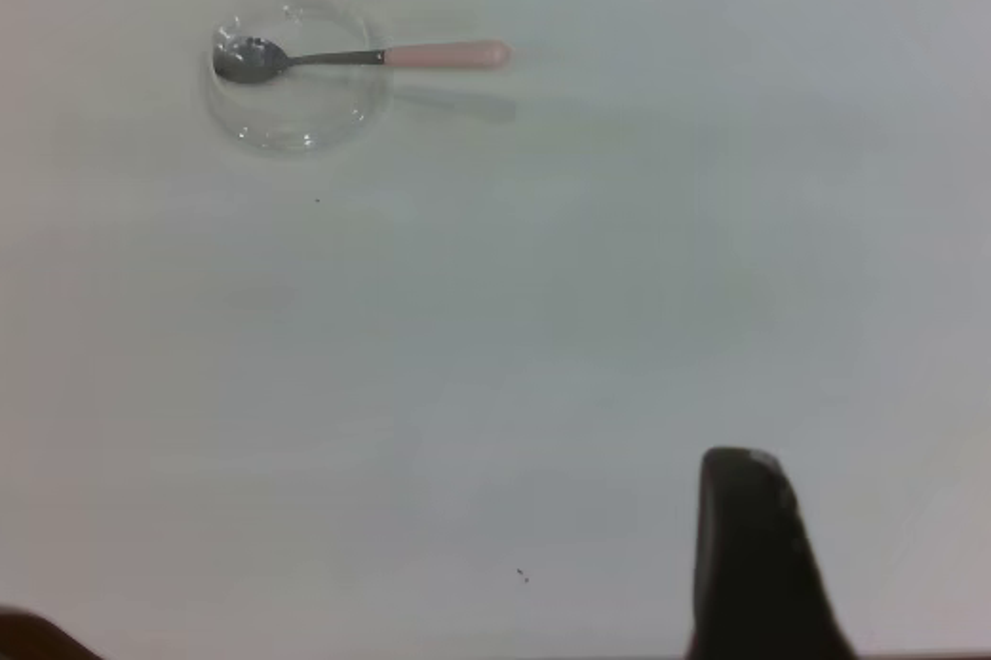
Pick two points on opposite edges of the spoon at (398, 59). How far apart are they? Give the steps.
Actual size: about 14.0 cm
Edges: (213, 59), (506, 59)
Size in the image = 506 - 213 = 293 px
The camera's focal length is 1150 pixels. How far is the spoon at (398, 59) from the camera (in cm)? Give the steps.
Distance from the camera = focal length * actual size / size in the image = 1150 * 14.0 / 293 = 54.9 cm
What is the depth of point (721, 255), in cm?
51.1
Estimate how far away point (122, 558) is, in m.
0.452
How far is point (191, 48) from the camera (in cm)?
56.4
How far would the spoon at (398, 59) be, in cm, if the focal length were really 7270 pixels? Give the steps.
Distance from the camera = focal length * actual size / size in the image = 7270 * 14.0 / 293 = 347.4 cm
